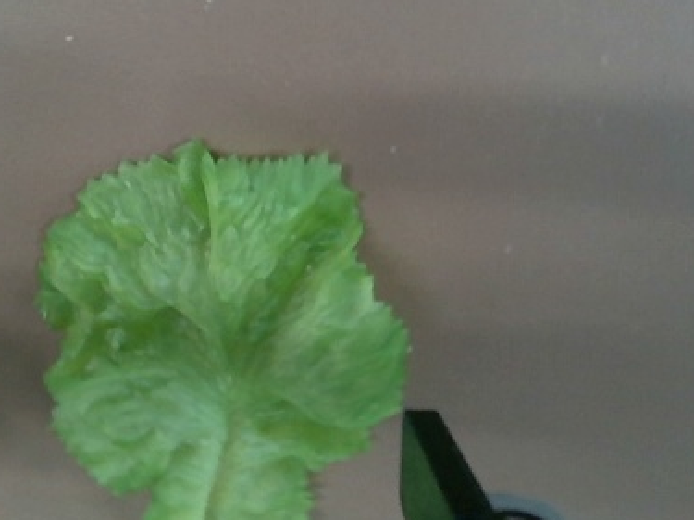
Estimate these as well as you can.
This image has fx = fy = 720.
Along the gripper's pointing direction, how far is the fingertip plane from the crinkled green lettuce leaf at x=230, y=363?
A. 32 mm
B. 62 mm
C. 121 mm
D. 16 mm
B. 62 mm

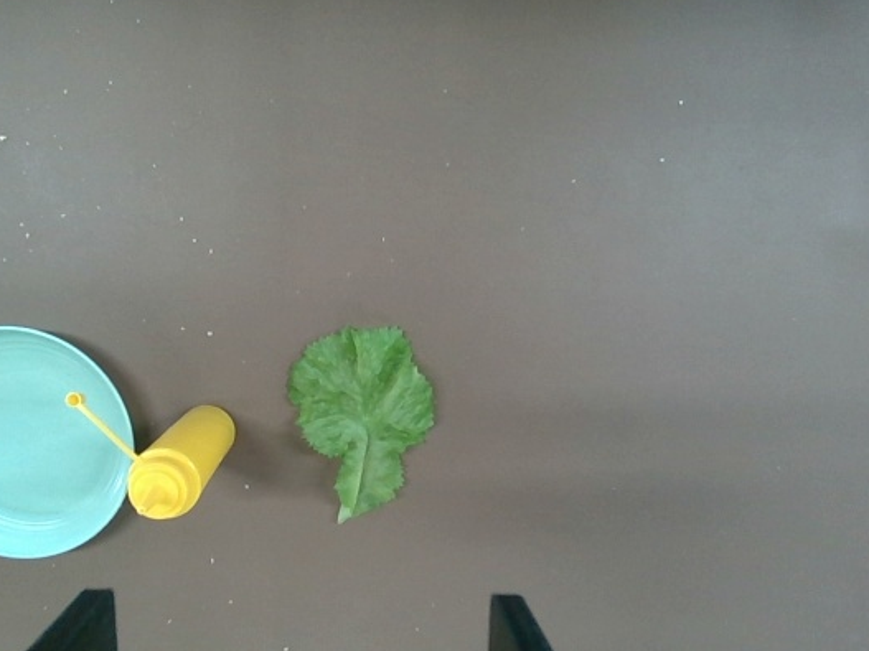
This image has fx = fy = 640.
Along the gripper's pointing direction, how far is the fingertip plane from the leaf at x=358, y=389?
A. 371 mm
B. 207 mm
A. 371 mm

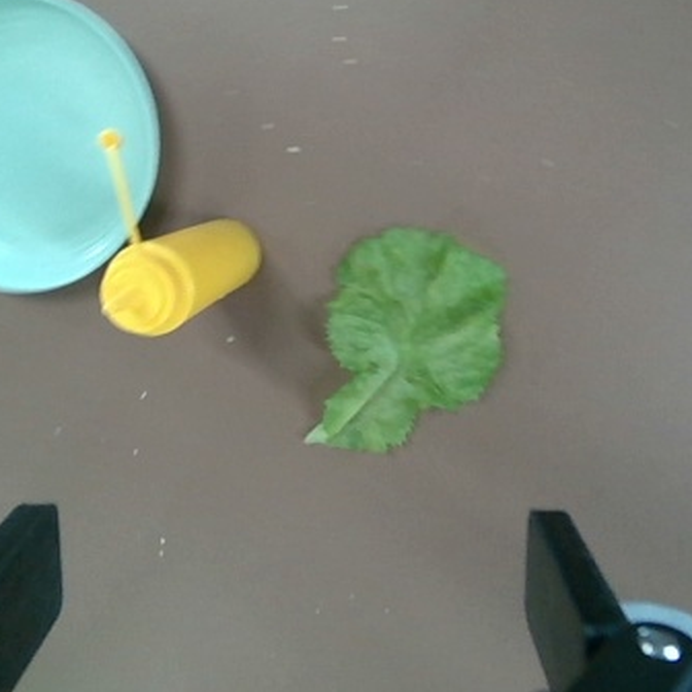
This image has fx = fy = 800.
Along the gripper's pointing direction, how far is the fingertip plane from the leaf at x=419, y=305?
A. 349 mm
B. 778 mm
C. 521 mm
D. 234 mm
A. 349 mm

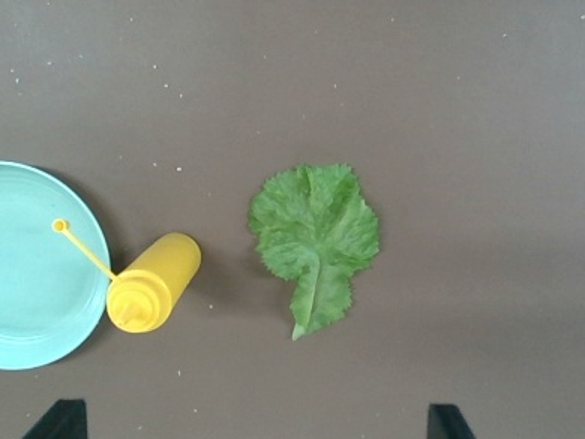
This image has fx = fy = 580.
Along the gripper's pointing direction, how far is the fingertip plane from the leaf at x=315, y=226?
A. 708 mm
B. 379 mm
B. 379 mm

